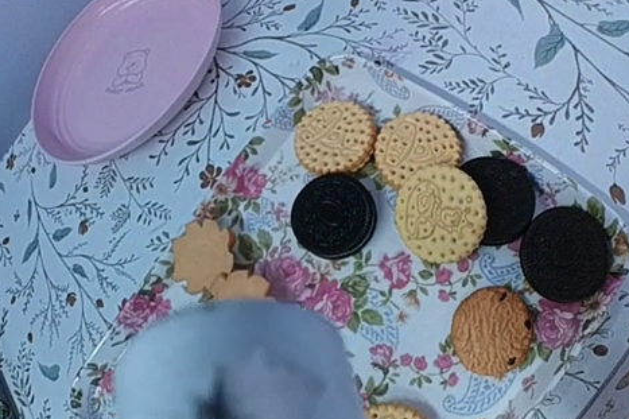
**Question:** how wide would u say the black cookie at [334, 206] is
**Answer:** 45 mm.

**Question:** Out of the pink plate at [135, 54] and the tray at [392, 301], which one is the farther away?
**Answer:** The pink plate.

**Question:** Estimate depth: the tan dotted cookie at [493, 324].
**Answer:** 196 mm.

